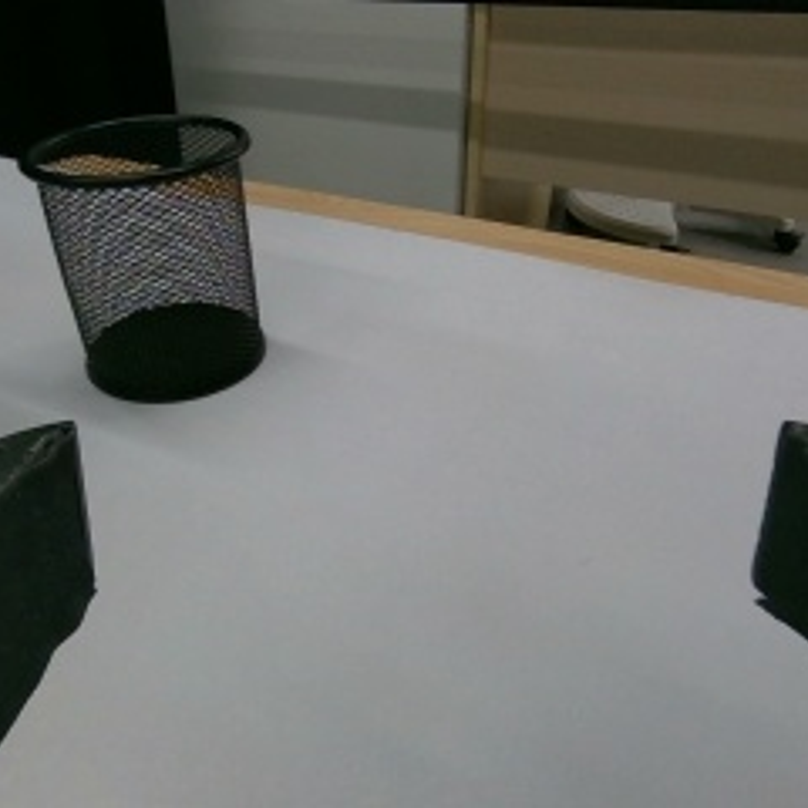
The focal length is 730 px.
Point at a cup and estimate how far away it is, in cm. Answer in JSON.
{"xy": [136, 176], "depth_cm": 25.8}
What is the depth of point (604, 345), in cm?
34.3
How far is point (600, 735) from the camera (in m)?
0.182
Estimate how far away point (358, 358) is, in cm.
34.0
